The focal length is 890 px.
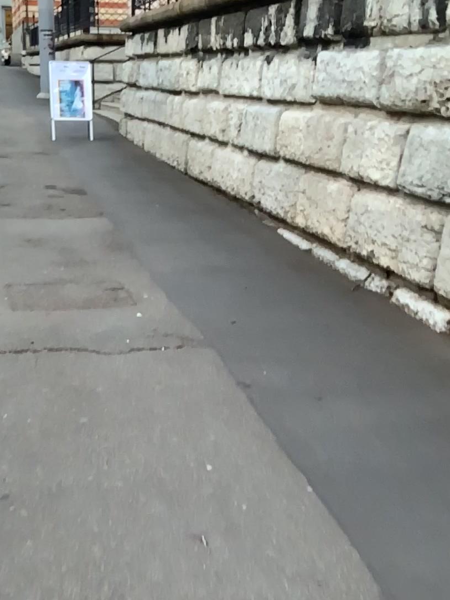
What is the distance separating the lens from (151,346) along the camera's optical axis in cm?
430

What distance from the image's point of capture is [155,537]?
269 cm

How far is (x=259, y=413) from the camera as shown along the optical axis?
3.65 metres

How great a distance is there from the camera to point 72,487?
9.75 ft

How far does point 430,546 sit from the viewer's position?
2.70 metres

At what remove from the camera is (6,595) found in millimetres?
2352

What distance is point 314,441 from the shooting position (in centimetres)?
340

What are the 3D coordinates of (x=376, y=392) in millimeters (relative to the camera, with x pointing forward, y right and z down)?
(3901, 661, 406)

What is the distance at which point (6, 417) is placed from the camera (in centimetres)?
347

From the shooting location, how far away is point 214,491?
2992 millimetres
